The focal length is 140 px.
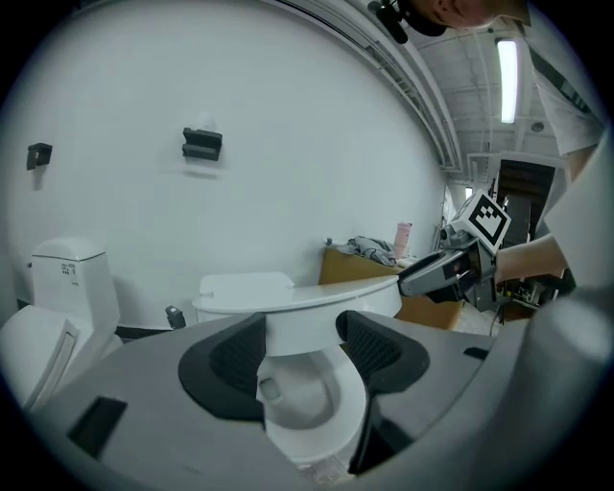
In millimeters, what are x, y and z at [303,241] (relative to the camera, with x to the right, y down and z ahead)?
(-14, -15, 922)

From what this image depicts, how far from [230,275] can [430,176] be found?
3216 millimetres

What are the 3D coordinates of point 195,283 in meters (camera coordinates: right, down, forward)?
(-0.585, 0.212, 0.644)

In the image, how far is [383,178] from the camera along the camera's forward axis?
4.010 ft

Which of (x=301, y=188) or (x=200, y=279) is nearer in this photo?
(x=200, y=279)

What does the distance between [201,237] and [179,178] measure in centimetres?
30.1

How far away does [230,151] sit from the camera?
596 mm

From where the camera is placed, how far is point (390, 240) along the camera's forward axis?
59.30 inches

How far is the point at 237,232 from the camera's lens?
2.325 ft

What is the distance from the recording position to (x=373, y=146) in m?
1.076

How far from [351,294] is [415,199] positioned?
7.678 feet

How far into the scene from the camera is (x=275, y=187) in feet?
2.475

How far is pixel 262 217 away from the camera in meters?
0.757

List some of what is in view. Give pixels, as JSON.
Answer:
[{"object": "lid", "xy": [288, 298]}]

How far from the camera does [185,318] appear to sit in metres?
0.636

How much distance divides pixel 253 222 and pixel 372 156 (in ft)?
3.724

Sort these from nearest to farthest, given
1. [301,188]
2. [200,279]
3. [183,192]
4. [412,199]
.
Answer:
[183,192], [200,279], [301,188], [412,199]

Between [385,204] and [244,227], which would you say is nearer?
[244,227]
